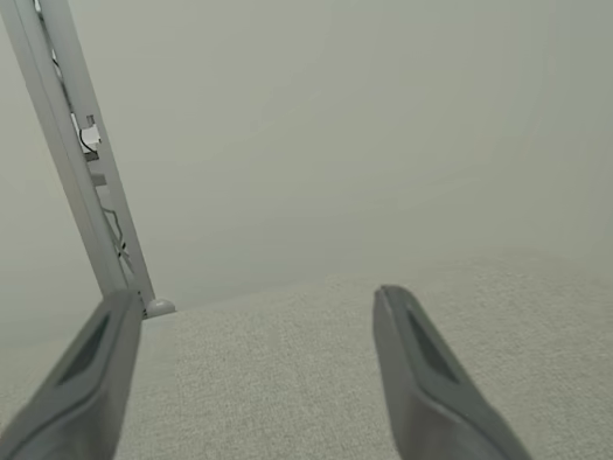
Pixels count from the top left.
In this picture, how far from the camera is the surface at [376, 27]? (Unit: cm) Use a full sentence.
The surface at [376, 27] appears at a camera distance of 71.1 centimeters.
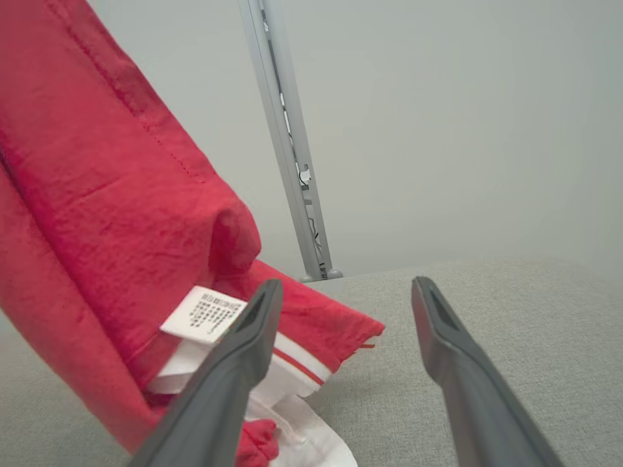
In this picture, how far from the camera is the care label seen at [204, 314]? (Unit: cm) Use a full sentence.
The care label seen at [204, 314] appears at a camera distance of 16.5 centimeters.
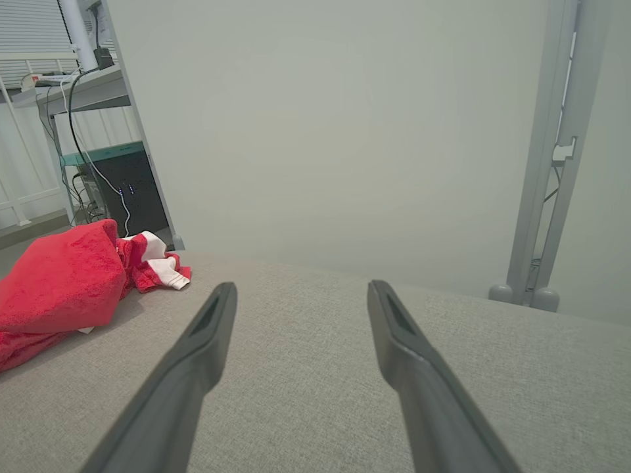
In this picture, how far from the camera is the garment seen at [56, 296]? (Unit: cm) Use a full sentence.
The garment seen at [56, 296] appears at a camera distance of 32.9 centimeters.
